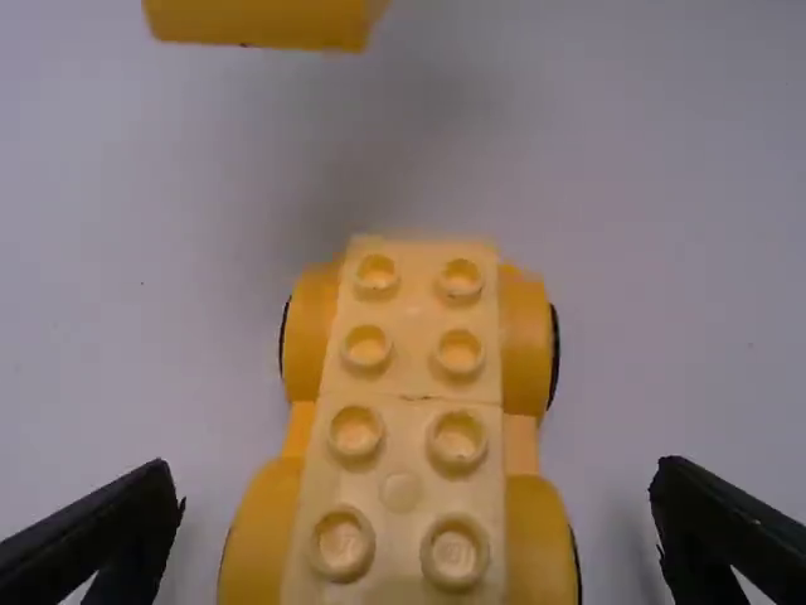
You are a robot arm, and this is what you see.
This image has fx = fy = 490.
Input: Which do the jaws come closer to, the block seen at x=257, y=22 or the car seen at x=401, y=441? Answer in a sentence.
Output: The fingertips lie closer to one of the block seen at x=257, y=22 and the car seen at x=401, y=441: the car.
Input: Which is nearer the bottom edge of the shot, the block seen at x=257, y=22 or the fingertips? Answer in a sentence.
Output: The fingertips are nearer the bottom of the shot than the block seen at x=257, y=22.
